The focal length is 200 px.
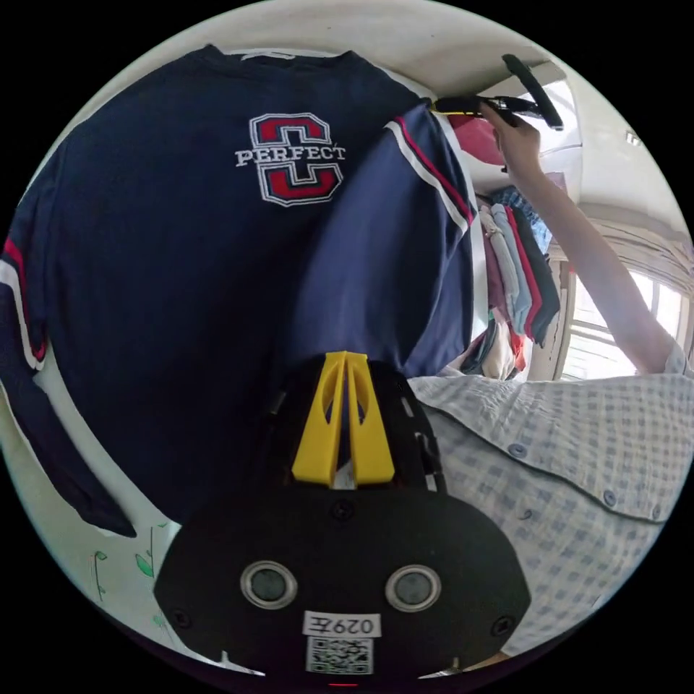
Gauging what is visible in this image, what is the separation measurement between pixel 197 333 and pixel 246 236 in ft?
0.300

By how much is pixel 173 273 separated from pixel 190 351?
6.6cm

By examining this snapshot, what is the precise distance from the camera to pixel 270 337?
0.561ft

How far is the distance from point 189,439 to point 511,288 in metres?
0.648

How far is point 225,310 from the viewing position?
0.148 meters

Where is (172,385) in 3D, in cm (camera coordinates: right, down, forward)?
(-15.2, 2.8, 13.4)

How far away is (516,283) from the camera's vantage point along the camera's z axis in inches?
15.16

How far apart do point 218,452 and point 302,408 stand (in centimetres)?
15.0

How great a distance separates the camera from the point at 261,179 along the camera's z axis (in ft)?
0.438

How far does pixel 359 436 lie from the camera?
7.4 cm

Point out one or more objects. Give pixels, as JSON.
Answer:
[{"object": "bright window", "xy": [650, 304]}, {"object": "dark blue sweatshirt", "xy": [166, 275]}]

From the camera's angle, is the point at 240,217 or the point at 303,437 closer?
the point at 303,437

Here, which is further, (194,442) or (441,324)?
(441,324)

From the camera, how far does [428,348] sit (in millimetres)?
285

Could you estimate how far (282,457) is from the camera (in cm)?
6.4

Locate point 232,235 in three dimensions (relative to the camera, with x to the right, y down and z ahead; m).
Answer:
(-0.098, -0.098, 0.137)

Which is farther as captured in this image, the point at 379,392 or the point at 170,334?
the point at 170,334

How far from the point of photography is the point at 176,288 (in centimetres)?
12.3
